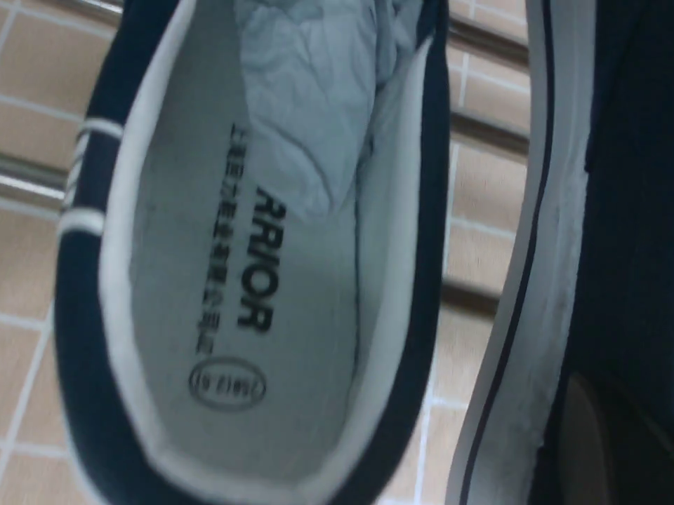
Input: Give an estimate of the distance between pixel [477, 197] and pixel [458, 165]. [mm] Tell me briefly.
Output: Looks like 18 mm.
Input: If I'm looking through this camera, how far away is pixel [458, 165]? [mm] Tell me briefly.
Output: Somewhere near 296 mm.
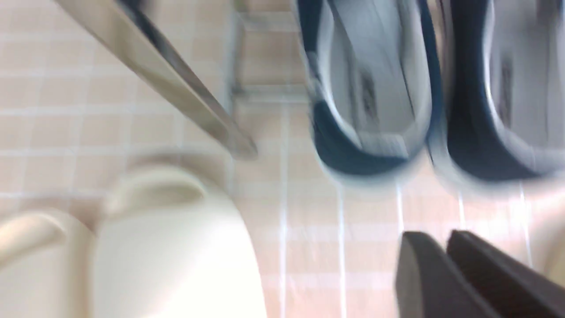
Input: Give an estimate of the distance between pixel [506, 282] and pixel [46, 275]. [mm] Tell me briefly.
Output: Looks like 292 mm.
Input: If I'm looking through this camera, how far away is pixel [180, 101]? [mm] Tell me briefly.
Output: Somewhere near 216 mm.
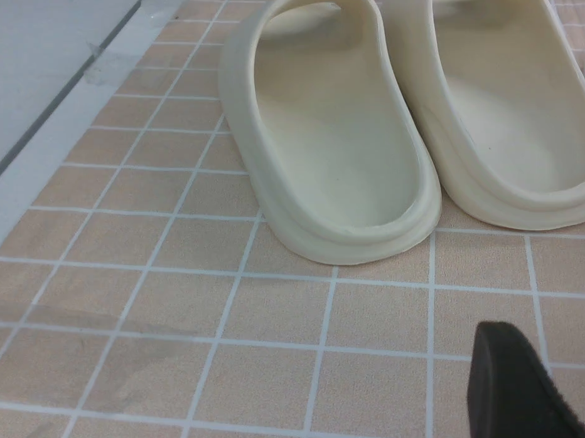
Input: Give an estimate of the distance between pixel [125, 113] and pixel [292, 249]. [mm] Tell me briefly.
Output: Looks like 191 mm.
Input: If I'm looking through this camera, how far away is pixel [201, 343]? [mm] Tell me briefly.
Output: Somewhere near 261 mm.
